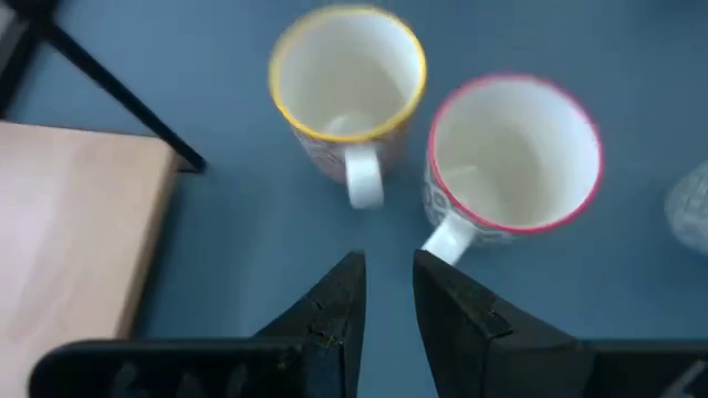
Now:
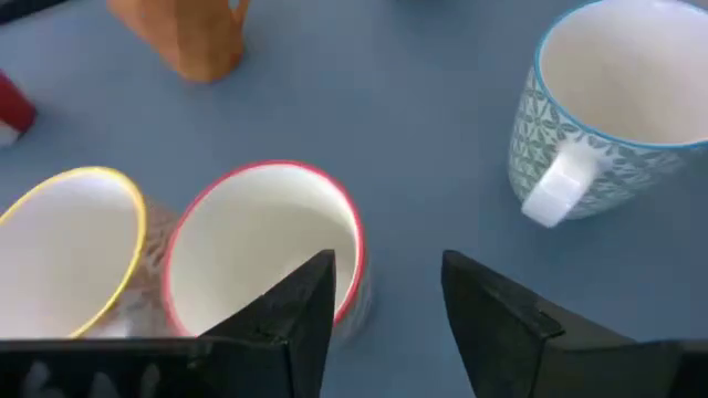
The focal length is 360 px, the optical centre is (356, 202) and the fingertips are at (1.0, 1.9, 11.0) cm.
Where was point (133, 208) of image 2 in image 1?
[415, 69]
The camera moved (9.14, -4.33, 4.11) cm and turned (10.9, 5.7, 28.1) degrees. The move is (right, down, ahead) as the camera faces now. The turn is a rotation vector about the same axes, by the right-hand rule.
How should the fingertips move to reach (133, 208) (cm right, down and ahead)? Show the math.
Same point in image 1: (415, 69)
Lens distortion: small
Corrected for the turn = (415, 69) rotated by (-10.9, -5.7, -28.1) degrees = (328, 138)
Shift in x = 328 - 133 = 195 px
Pixels from centre = 328 - 356 = -28 px
Depth = (focal length · move right - pixels from centre · move ahead) / shift = (360 · 9.14 - (-28) · 4.11) / 195 = (3290.4 - (-115.08)) / 195 = 3405.48 / 195 = 17.5 cm
Right of the camera = (x - centre x) · depth / focal length = (133 - 356) · 17.5 / 360 = -10.8 cm
Down from the camera = (y - centre y) · depth / focal length = (208 - 202) · 17.5 / 360 = 0.3 cm
Offset = (right, down, depth) - fingertips = (-10.8, 0.3, 17.5) - (1.0, 1.9, 11.0) = (-11.8, -1.6, 6.5) cm
Would the fingertips close on that exact spot? no
